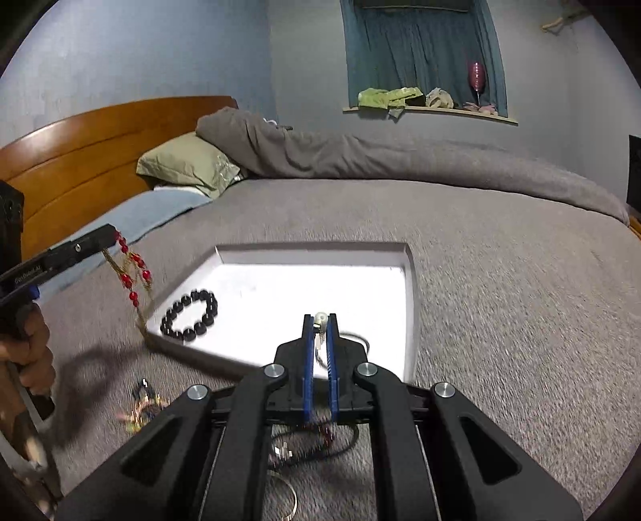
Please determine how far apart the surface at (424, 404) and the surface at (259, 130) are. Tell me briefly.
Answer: Close to 106.7 cm.
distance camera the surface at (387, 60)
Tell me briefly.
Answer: Its depth is about 194.2 cm.
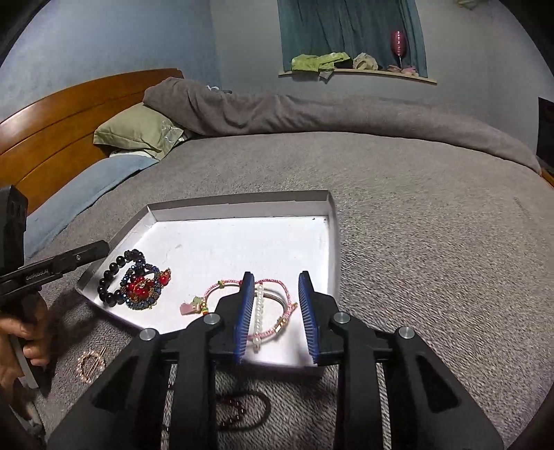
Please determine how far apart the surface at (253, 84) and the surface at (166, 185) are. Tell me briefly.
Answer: Close to 201.6 cm.
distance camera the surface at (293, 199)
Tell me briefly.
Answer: Its depth is about 25.6 cm.
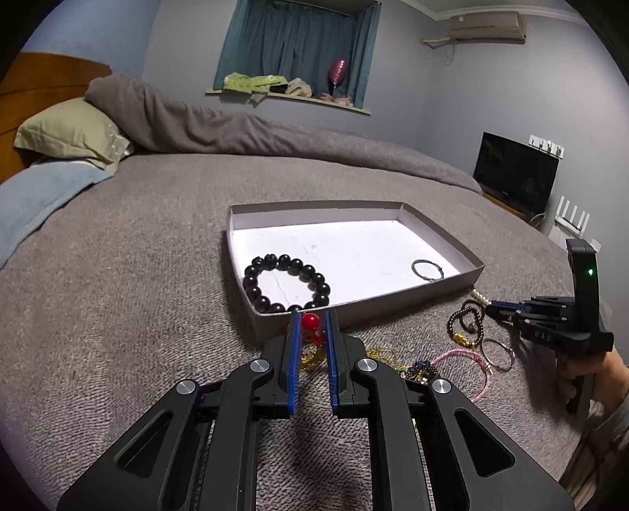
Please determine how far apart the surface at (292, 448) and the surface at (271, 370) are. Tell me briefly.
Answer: Close to 7.5 cm.
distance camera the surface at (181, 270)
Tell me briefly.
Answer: Its depth is about 22.2 cm.
